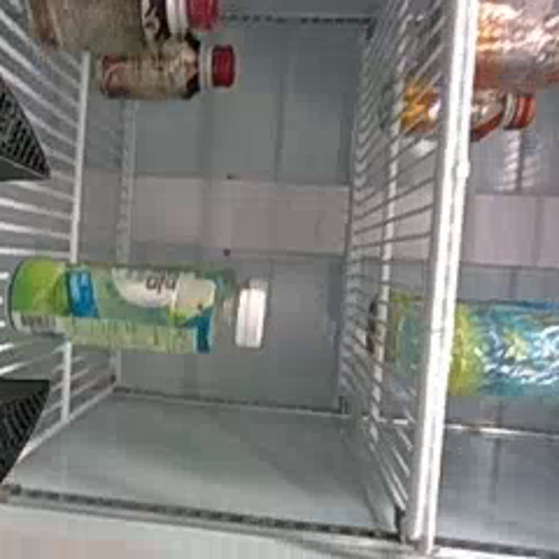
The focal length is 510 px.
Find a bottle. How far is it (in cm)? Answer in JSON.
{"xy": [101, 29], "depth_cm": 34.6}
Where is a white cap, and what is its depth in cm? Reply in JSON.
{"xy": [252, 308], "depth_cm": 34.7}
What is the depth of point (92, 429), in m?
0.49
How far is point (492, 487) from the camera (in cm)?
42.1
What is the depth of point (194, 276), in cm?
35.5
